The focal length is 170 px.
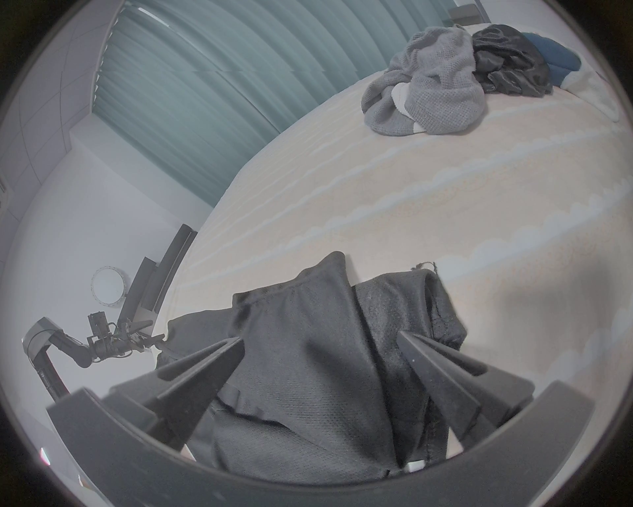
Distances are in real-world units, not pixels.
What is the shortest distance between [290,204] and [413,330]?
0.793ft

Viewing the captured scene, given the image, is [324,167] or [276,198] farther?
[276,198]

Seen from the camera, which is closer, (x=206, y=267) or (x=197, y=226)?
(x=206, y=267)

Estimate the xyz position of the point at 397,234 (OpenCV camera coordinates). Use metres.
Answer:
(0.063, -0.015, 0.124)

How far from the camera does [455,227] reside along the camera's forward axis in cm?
9.6

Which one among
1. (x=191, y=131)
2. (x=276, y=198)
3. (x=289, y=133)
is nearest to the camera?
(x=276, y=198)

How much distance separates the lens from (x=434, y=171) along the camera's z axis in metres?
0.126

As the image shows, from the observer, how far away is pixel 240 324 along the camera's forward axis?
0.176 meters

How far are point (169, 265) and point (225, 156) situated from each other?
1470mm

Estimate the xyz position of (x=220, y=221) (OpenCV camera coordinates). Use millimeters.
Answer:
(-370, -125, 605)

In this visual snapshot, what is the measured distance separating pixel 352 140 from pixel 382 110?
0.236 feet

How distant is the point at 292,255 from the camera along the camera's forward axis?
19.3cm

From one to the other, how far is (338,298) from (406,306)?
0.046 meters

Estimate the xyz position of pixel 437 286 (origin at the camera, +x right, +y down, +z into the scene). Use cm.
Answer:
(7.0, 1.8, 8.5)

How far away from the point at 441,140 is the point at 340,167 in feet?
0.448

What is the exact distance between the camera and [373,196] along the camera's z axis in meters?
0.160

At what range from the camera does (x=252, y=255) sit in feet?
0.866

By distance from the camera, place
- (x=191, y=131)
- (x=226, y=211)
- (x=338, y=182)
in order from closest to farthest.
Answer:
(x=338, y=182) < (x=226, y=211) < (x=191, y=131)

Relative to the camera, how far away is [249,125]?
1.247 metres

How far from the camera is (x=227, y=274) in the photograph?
297 mm

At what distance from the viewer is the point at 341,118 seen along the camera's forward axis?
37.2cm

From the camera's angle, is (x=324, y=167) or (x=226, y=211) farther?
(x=226, y=211)
